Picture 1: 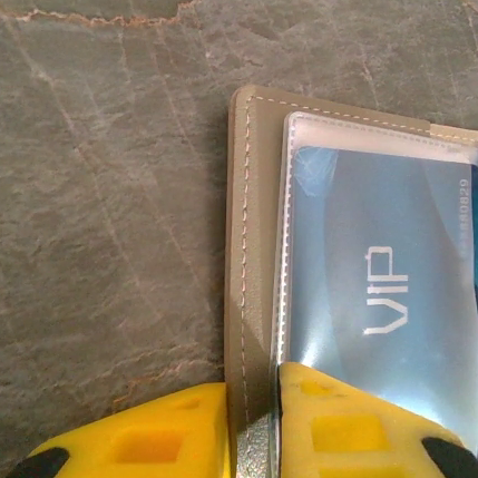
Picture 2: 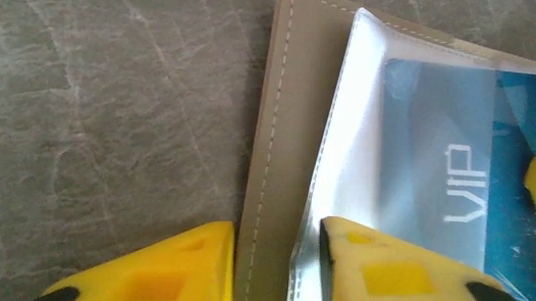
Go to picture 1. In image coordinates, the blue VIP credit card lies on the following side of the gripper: right.
